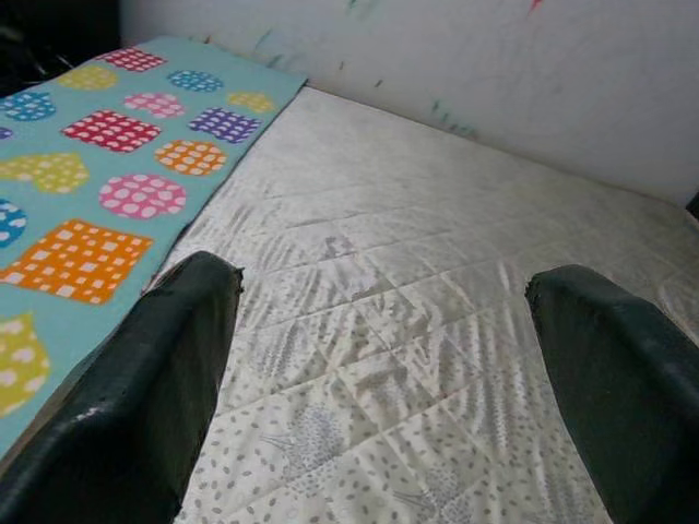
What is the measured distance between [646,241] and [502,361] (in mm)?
703

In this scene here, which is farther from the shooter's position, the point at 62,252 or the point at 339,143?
the point at 339,143

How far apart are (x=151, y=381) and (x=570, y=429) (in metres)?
0.078

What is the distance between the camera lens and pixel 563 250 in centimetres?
94.5

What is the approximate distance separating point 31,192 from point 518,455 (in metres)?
0.742

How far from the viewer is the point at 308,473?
442 millimetres

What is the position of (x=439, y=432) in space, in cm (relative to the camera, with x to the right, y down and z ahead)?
(10.4, 20.4, 51.6)

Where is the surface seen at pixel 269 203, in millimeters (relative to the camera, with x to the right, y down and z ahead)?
(-141, -94, 784)

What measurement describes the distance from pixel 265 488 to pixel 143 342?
1.367ft

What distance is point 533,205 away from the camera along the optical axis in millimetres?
1076

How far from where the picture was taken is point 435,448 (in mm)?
499

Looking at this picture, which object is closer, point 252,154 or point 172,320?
point 172,320

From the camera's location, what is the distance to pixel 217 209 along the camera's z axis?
2.393 ft

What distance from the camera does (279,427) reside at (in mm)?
470

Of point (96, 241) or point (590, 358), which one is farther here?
point (96, 241)

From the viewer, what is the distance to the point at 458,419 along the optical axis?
0.537m

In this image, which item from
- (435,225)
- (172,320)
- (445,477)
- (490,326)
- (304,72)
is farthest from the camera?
(304,72)

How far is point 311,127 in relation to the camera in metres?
1.075

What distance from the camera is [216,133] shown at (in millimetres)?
915

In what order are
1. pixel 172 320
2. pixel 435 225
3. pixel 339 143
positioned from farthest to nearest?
pixel 339 143, pixel 435 225, pixel 172 320

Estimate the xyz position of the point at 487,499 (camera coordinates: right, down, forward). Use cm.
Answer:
(14.5, 25.5, 46.8)

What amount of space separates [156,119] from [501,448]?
84.3cm

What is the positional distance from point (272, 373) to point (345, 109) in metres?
0.894
